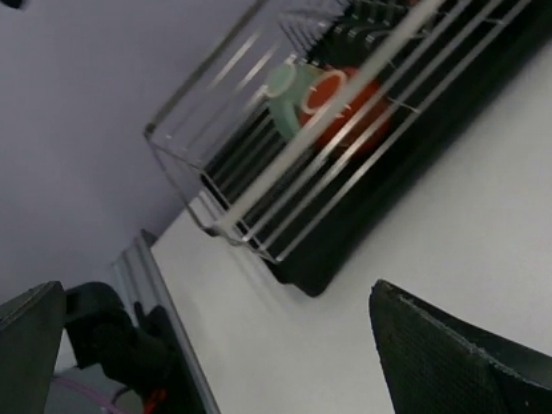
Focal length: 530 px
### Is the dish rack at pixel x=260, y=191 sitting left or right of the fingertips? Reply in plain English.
With respect to the fingers, the dish rack at pixel x=260, y=191 is located on the right.

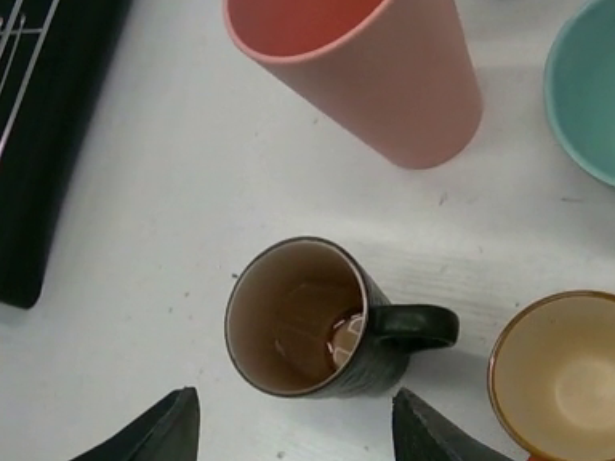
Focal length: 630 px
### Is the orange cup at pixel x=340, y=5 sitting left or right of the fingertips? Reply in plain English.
With respect to the fingers, the orange cup at pixel x=340, y=5 is located on the right.

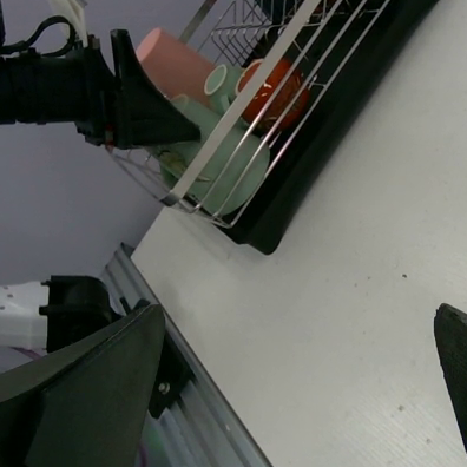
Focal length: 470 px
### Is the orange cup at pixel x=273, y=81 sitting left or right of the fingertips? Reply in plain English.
With respect to the fingers, the orange cup at pixel x=273, y=81 is located on the left.

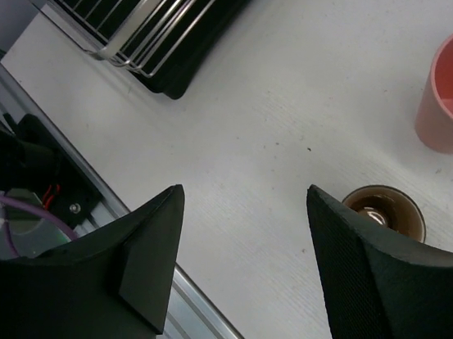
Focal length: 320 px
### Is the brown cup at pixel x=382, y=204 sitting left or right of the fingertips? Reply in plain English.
With respect to the fingers, the brown cup at pixel x=382, y=204 is located on the right.

